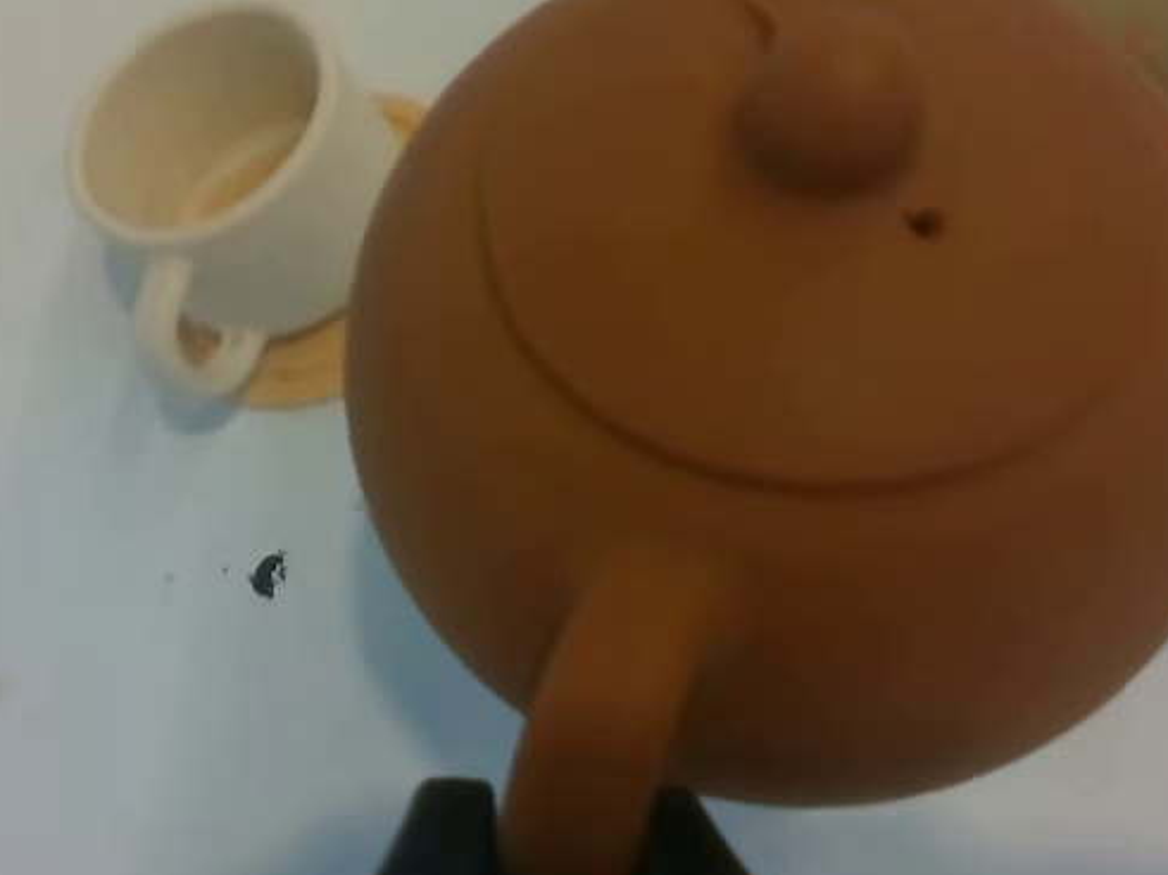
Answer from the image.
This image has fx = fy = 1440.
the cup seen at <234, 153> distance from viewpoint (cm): 29.3
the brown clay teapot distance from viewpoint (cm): 11.1
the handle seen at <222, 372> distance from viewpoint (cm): 26.9
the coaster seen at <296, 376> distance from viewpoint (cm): 27.5
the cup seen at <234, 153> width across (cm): 4.9
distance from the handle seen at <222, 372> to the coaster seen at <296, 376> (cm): 1.4
